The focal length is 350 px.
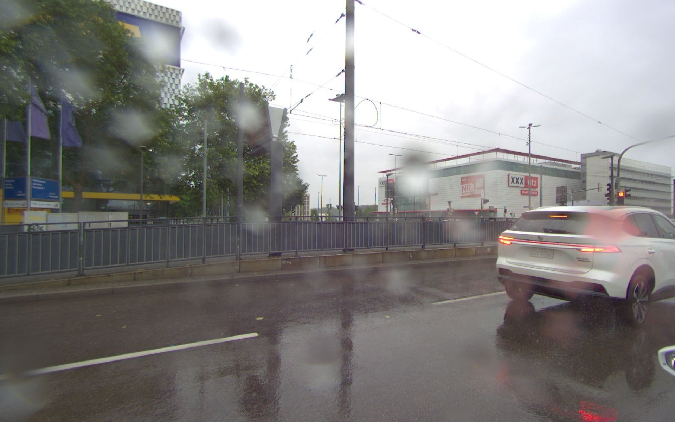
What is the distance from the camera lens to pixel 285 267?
27.0 feet

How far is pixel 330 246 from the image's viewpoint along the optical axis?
9.00 metres

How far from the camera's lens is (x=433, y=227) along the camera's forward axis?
36.0 feet

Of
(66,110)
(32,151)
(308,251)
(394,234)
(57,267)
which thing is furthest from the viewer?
(32,151)

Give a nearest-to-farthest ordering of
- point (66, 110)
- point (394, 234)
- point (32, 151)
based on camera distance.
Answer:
point (394, 234), point (66, 110), point (32, 151)

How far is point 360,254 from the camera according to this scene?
9.33 m

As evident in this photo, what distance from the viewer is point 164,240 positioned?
23.2ft

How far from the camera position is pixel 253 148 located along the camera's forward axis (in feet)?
30.1

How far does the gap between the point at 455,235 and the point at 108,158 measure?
102 ft

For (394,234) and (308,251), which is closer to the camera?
(308,251)

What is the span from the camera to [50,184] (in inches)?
1043

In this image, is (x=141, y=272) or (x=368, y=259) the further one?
(x=368, y=259)

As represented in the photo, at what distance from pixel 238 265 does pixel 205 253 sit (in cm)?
74

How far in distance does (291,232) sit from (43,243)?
471cm

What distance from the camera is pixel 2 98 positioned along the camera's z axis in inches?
834

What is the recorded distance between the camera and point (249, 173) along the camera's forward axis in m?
34.6

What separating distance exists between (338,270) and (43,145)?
36.2 metres

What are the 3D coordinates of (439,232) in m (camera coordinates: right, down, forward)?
(3.21, 0.61, 11.17)

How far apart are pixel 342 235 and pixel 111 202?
50933 mm

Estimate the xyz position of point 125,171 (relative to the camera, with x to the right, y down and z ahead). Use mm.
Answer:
(-22230, -4184, 35868)

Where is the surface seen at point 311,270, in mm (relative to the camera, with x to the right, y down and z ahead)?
(-663, 1292, 8106)

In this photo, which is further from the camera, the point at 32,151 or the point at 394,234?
the point at 32,151

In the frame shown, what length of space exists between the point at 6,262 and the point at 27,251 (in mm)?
309
